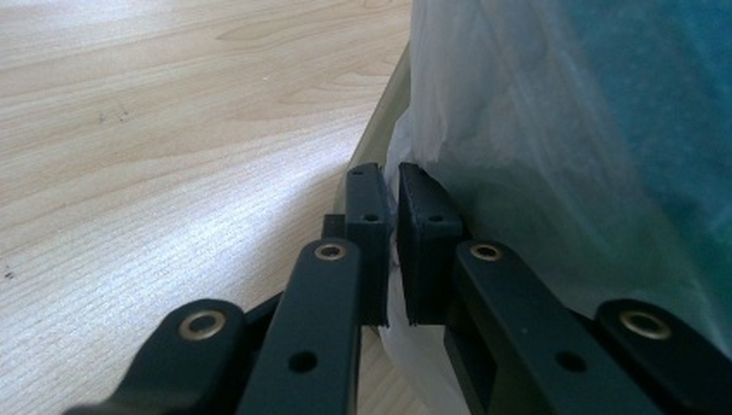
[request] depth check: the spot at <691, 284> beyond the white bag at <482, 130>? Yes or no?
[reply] no
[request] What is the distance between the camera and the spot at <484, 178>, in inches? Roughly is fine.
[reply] about 4 in
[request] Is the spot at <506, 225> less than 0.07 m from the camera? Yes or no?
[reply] no
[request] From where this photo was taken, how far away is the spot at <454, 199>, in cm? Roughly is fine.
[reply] about 10 cm
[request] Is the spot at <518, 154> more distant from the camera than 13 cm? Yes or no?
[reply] no
